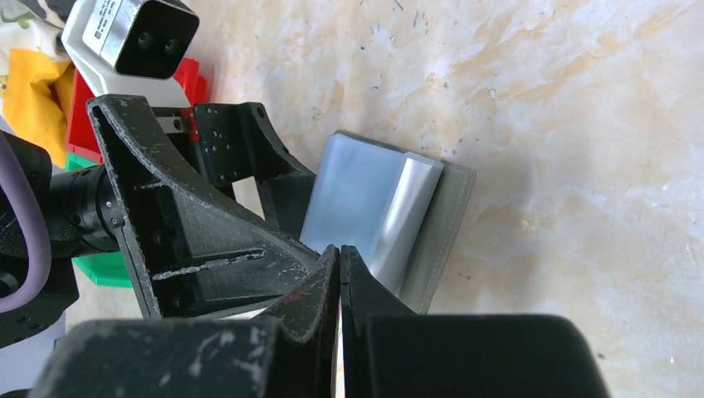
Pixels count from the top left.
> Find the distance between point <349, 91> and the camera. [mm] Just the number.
271
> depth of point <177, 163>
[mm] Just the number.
150
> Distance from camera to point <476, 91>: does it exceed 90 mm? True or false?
True.
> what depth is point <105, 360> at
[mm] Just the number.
31
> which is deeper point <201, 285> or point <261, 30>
point <261, 30>
